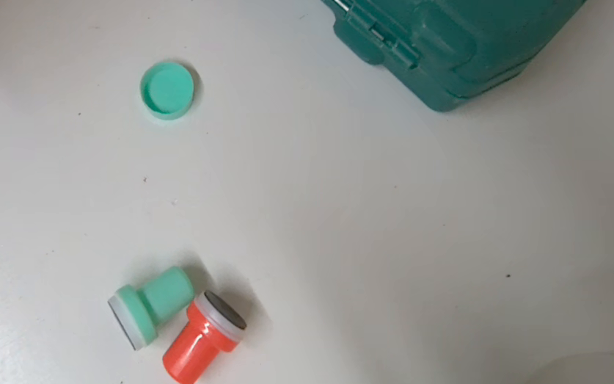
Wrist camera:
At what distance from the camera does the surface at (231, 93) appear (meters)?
0.248 m.
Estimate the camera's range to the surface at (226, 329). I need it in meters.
0.200 m.
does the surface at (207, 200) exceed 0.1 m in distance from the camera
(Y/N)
Y.
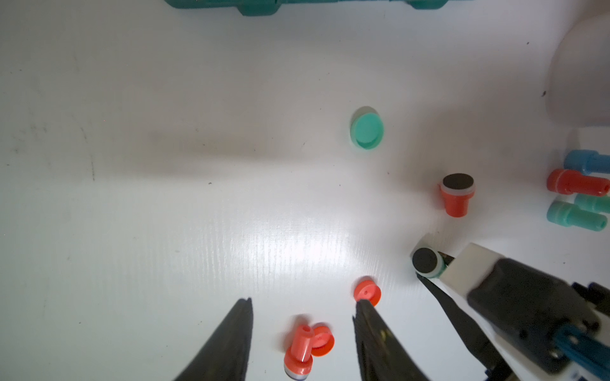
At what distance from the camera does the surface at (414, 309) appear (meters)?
0.237 m.
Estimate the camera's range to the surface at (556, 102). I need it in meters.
0.215 m.
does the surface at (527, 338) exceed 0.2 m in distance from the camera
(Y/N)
N.
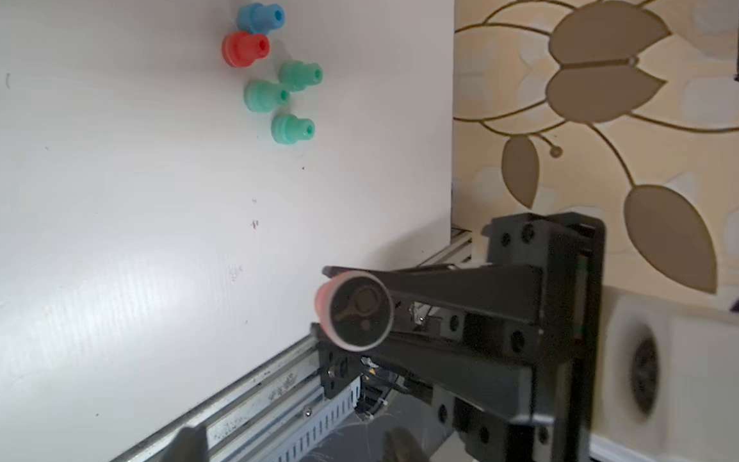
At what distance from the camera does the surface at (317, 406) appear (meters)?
0.501 m.
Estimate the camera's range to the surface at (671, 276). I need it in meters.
0.665 m.
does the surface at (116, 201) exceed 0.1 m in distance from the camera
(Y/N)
Y.
